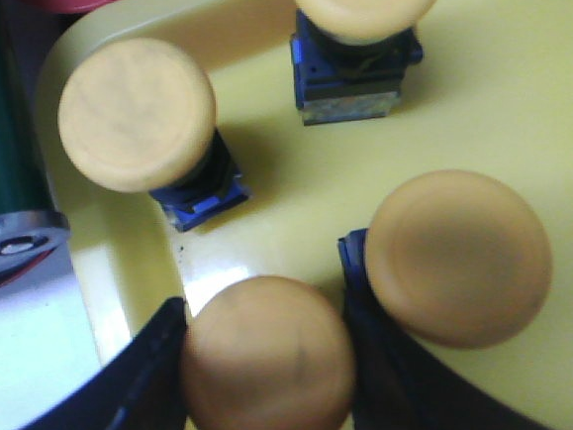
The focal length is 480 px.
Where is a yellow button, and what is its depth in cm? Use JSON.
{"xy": [138, 111], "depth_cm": 11.7}
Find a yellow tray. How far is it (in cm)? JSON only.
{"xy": [492, 99], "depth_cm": 19.0}
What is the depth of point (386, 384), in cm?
8.1
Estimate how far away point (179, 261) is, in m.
0.185
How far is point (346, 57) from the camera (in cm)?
14.6
